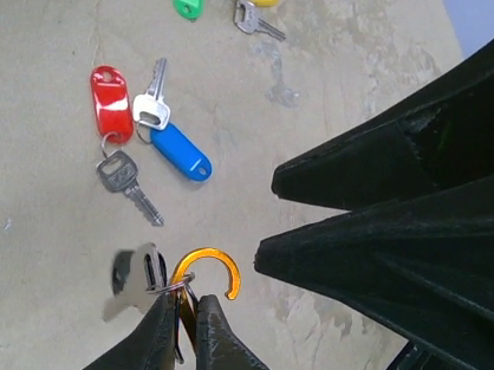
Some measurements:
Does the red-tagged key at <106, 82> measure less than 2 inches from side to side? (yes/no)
Yes.
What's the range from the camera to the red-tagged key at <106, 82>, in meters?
About 0.276 meters from the camera.
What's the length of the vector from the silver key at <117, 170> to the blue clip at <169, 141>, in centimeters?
Best guess: 4.1 centimeters.
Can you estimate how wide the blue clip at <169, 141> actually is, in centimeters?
1.9 centimeters
